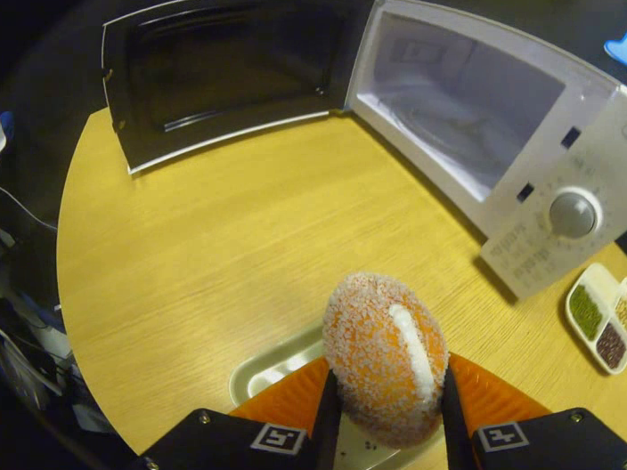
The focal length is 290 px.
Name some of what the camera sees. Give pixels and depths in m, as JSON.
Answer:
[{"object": "tray", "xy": [262, 370], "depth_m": 0.179}, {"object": "sugar-coated orange food", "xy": [385, 358], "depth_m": 0.102}, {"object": "white microwave oven", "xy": [529, 152], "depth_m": 0.182}]

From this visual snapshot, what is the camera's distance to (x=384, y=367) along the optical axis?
0.10 meters

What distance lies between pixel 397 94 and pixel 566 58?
25.4 cm

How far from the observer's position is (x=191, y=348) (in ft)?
0.62

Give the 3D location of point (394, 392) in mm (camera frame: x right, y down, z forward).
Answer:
(28, 72, 95)

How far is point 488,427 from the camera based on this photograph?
0.06 meters

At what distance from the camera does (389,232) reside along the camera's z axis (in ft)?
0.87

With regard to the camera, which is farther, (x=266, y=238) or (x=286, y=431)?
(x=266, y=238)

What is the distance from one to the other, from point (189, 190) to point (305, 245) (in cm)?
15.1

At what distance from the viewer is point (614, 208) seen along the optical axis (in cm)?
10.7

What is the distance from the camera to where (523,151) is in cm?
18.8

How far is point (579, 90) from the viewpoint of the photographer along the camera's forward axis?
0.375 feet

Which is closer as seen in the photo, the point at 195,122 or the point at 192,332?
the point at 192,332

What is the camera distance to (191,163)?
31.8 centimetres

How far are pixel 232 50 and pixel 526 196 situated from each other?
0.35 m

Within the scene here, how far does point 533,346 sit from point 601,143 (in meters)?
0.21

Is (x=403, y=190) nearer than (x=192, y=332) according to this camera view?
No

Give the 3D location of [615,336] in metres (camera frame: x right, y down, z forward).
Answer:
(0.318, 0.133, 0.157)
